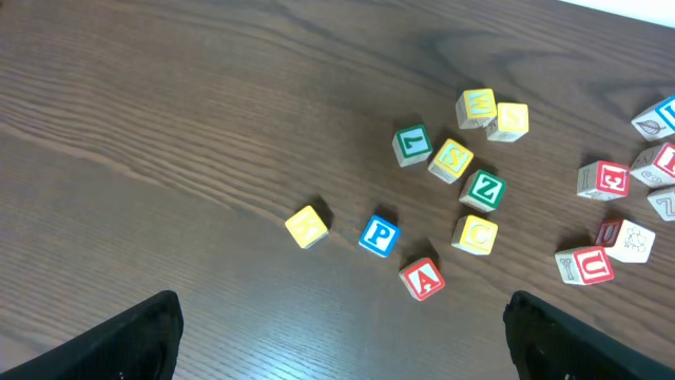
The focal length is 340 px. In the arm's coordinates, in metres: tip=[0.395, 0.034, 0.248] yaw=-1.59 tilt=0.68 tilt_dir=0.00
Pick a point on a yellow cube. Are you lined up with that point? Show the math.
Yellow cube: at (306, 226)
Where the gripper would land if lowered straight down: (341, 281)
Gap right in the image ≈ -0.034 m
Gap up in the image ≈ 0.051 m
Image right, in the arm's axes = (cos(yaw), sin(yaw)) = (cos(-1.59), sin(-1.59)) = (-0.019, -1.000)
Image up, in the arm's axes = (-sin(yaw), cos(yaw)) = (1.000, -0.019)
Move = gap right × image right + gap up × image up = -0.034 × (-0.019, -1.000) + 0.051 × (1.000, -0.019) = (0.052, 0.033) m
Target = tip + move = (0.395, 0.034) + (0.052, 0.033) = (0.447, 0.067) m
Length of the move = √(0.052² + 0.033²) = 0.062 m
Lined up (within 0.02 m)? 0.062 ≥ 0.02, so no
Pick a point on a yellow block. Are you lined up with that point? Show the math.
Yellow block: at (479, 98)
Where the gripper would land if lowered straight down: (341, 281)
Gap right in the image ≈ 0.138 m
Gap up in the image ≈ 0.182 m
Image right, in the arm's axes = (cos(yaw), sin(yaw)) = (cos(-1.59), sin(-1.59)) = (-0.019, -1.000)
Image up, in the arm's axes = (-sin(yaw), cos(yaw)) = (1.000, -0.019)
Move = gap right × image right + gap up × image up = 0.138 × (-0.019, -1.000) + 0.182 × (1.000, -0.019) = (0.179, -0.141) m
Target = tip + move = (0.395, 0.034) + (0.179, -0.141) = (0.574, -0.107) m
Length of the move = √(0.179² + (-0.141)²) = 0.228 m
Lined up (within 0.02 m)? 0.228 ≥ 0.02, so no
